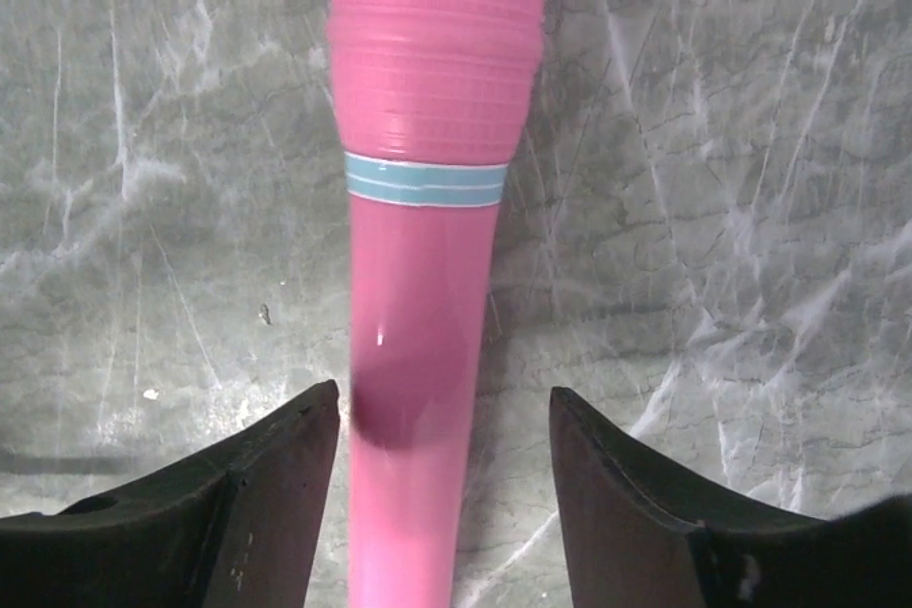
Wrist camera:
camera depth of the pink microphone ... 4 inches
